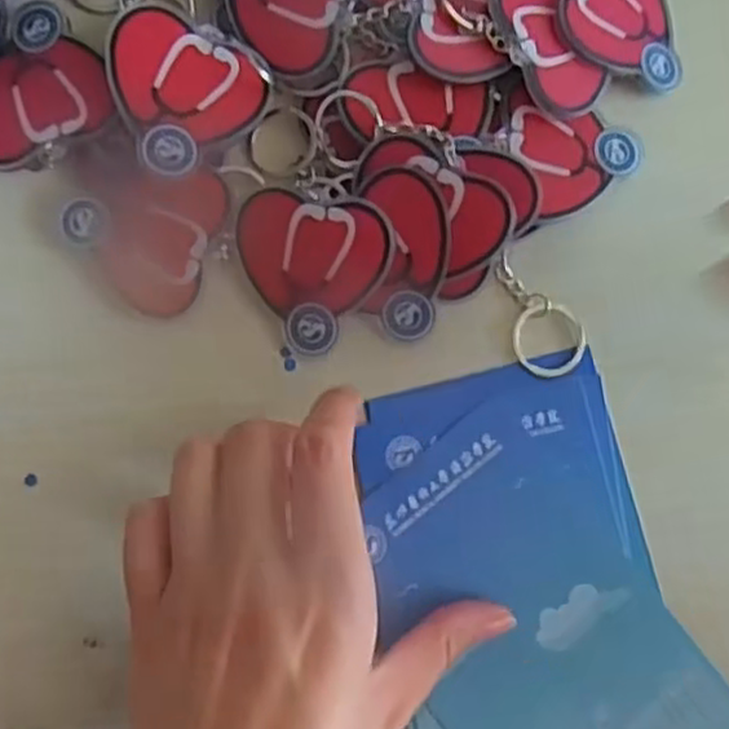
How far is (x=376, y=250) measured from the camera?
0.889 ft

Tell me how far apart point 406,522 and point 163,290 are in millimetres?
108

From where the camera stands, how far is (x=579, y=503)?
0.285m

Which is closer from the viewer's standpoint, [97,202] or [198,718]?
[198,718]

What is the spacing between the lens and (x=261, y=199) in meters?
0.278

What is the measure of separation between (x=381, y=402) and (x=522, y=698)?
4.07 inches

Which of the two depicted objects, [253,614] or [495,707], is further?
[495,707]

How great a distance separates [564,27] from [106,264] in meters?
0.173

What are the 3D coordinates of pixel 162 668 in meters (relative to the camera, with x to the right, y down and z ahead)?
(-0.053, 0.080, 0.230)

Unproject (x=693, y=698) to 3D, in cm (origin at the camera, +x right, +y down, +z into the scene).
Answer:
(10.5, 10.7, 27.8)

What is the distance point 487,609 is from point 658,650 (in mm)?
62

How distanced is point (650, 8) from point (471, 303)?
126 millimetres

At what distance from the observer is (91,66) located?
27.5 cm

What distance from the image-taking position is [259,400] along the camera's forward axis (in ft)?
0.931

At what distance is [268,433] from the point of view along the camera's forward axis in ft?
0.805

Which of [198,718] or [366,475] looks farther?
[366,475]

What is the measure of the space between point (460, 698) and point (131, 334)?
0.156 meters

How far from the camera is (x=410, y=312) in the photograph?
0.926ft

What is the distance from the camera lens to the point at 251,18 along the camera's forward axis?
11.27 inches

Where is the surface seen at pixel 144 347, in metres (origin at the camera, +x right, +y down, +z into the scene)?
(-0.071, -0.006, 0.280)

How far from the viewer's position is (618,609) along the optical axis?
0.282m
